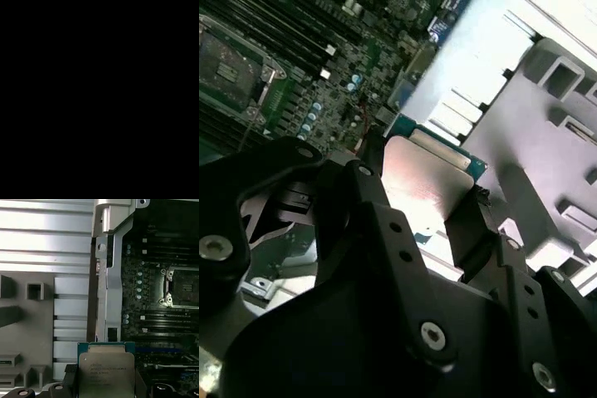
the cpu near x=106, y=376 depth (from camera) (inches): 5.9
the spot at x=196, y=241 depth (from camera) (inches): 14.3
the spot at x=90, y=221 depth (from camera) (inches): 14.6
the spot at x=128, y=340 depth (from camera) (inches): 14.0
